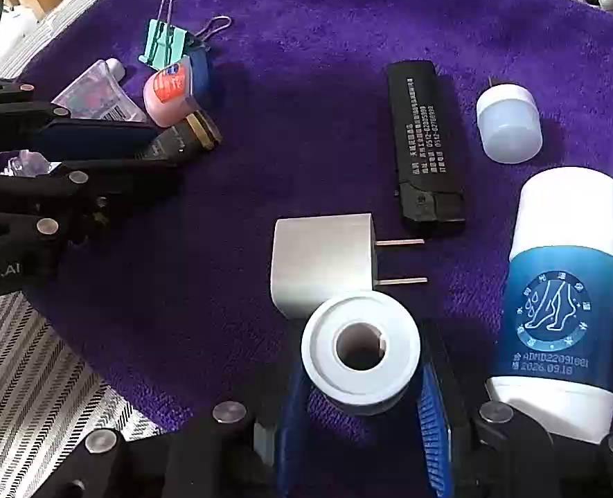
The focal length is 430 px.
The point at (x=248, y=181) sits 16.6 cm from the camera.
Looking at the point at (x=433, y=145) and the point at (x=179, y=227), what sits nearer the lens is the point at (x=433, y=145).
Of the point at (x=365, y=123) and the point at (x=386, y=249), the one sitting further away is the point at (x=365, y=123).
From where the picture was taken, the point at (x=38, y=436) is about 14.4 cm away.
